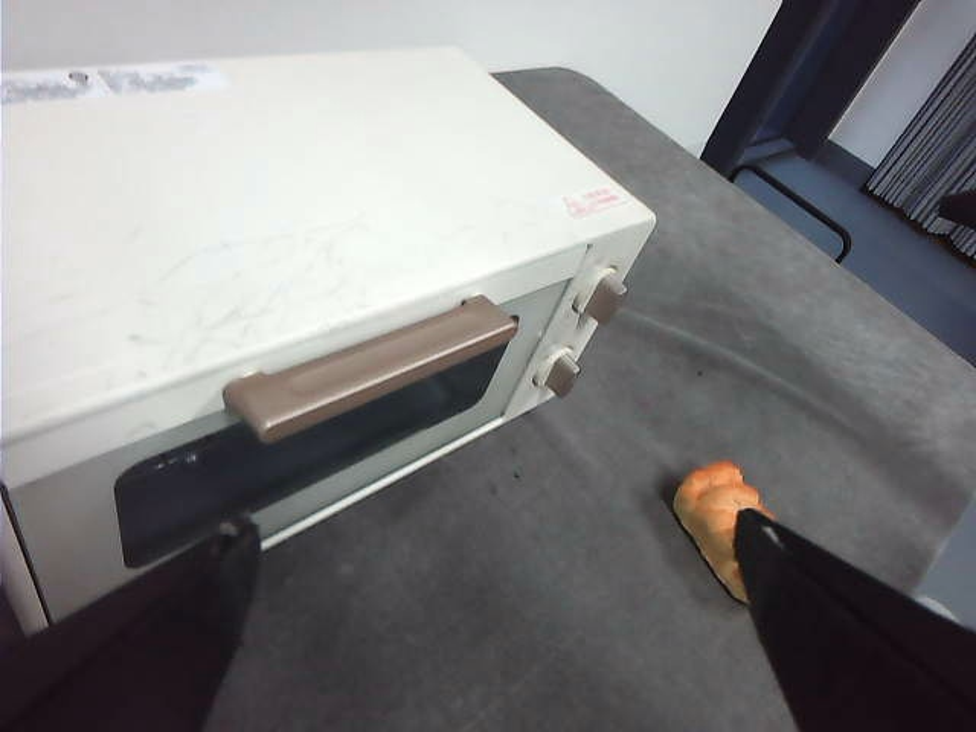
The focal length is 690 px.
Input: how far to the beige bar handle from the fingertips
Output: 17.3 centimeters
